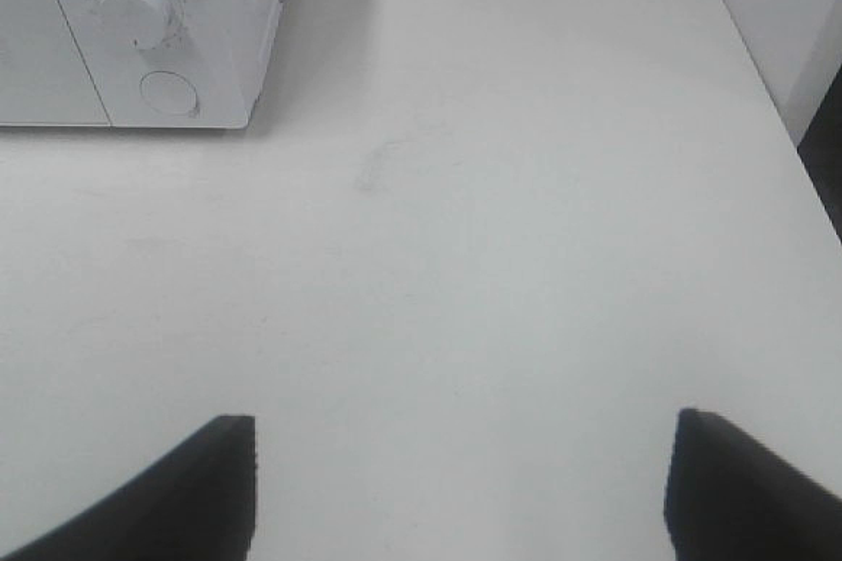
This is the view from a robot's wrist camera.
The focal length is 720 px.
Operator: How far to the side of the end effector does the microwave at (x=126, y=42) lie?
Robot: Left: 0.189 m
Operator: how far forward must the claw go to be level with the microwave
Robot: 0.349 m
